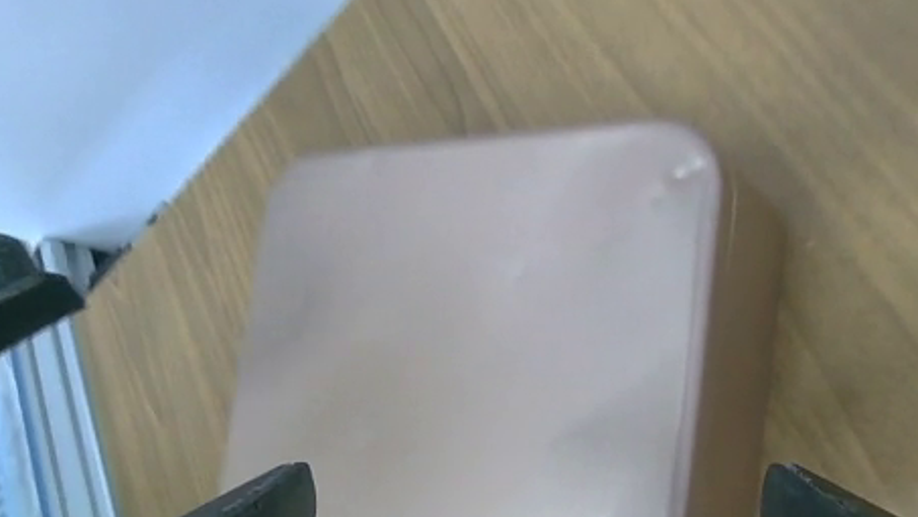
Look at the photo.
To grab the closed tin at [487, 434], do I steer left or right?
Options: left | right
left
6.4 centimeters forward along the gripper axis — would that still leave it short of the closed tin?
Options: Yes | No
No
